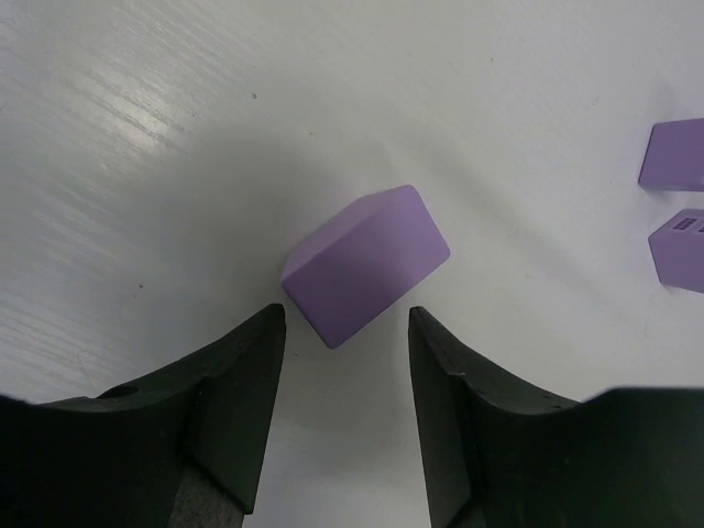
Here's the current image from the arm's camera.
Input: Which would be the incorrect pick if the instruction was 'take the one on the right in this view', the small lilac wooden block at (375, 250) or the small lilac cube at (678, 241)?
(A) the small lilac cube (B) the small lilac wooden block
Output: B
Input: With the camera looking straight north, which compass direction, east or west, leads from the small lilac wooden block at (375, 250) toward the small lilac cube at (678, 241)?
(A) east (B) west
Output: A
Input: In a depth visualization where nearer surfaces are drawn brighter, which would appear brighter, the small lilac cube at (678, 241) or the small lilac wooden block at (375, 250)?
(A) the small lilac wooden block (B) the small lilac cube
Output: A
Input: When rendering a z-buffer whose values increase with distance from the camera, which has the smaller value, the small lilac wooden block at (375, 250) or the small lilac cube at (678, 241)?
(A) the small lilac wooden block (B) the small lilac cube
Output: A
